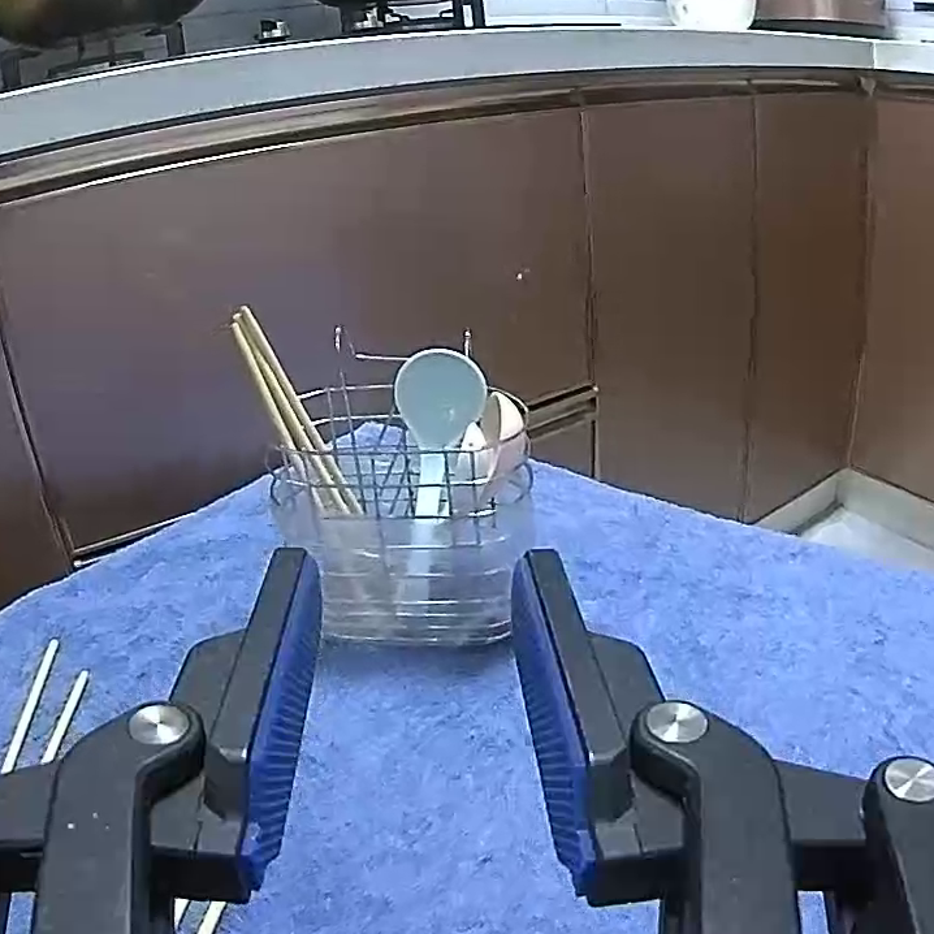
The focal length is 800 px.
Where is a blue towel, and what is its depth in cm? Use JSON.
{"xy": [753, 636], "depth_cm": 41.3}
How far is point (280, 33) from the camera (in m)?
0.732
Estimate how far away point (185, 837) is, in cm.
6.7
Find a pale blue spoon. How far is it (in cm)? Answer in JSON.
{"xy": [440, 400], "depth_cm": 43.4}
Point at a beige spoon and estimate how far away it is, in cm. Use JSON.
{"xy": [505, 435], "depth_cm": 40.5}
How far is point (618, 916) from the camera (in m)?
0.267
